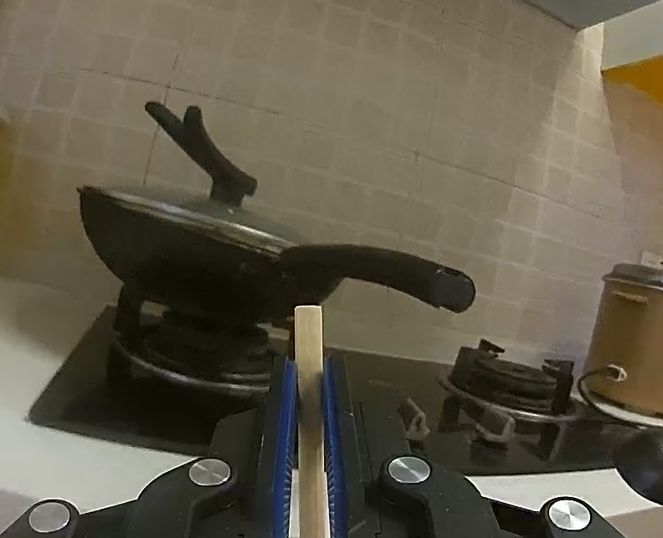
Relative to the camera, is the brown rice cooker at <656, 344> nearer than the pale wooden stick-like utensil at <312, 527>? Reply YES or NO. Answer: NO
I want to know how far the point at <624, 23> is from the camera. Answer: Around 95.2 centimetres.
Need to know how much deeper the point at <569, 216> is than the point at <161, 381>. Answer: Just about 56.5 centimetres.
